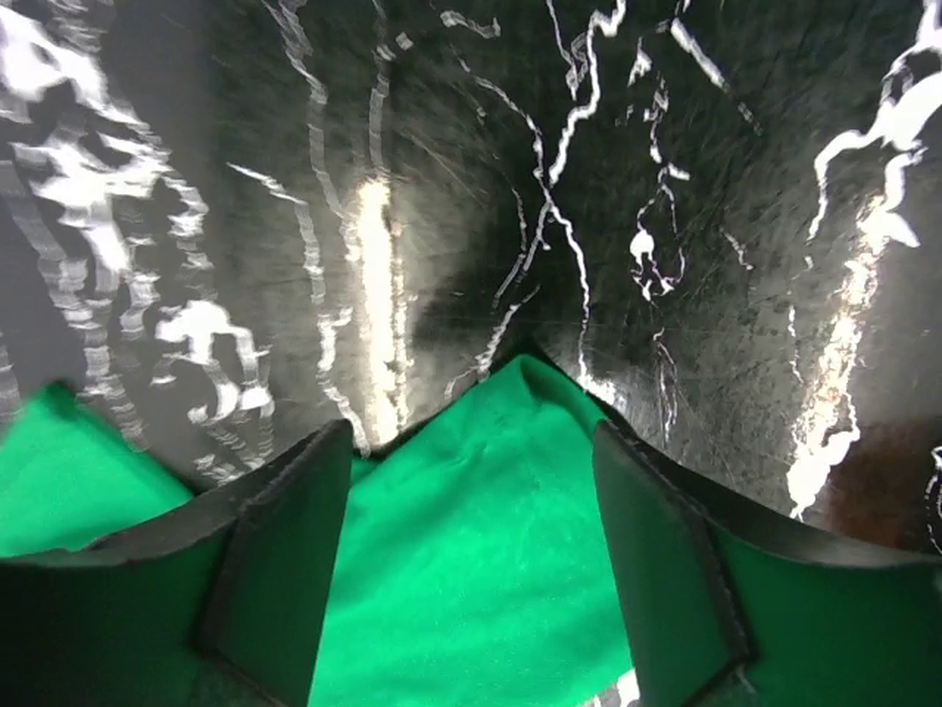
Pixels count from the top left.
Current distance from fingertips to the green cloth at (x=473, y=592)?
around 81 mm
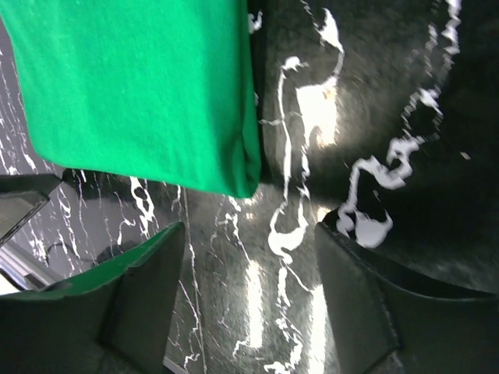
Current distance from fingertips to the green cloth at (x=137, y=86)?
around 103 mm
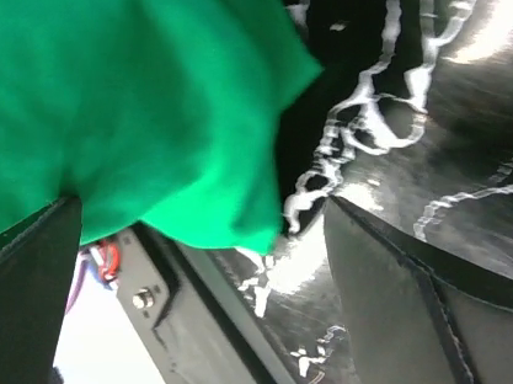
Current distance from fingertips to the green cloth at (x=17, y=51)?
around 69 mm
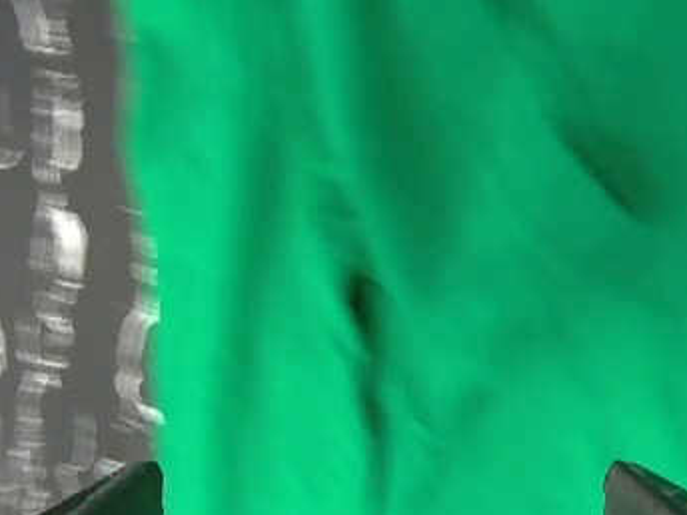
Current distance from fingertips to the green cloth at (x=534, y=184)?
around 96 mm
